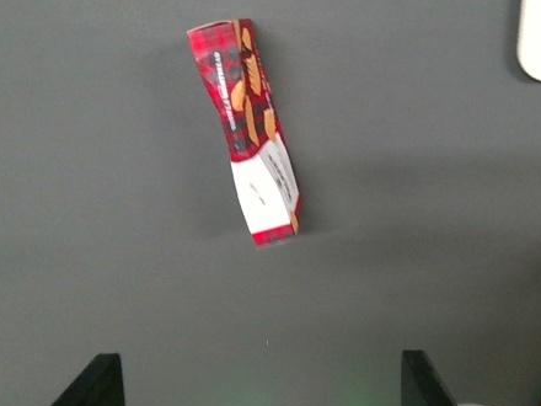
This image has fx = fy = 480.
Of the two, the point at (261, 199) and the point at (205, 115), the farther is the point at (205, 115).
Of the two, the point at (86, 12) and the point at (449, 331), the farther is the point at (449, 331).
The point at (497, 239) appears at a camera distance of five hundred fifty-one millimetres.
Measured from the camera, the point at (486, 172) is five hundred twenty-seven millimetres away.
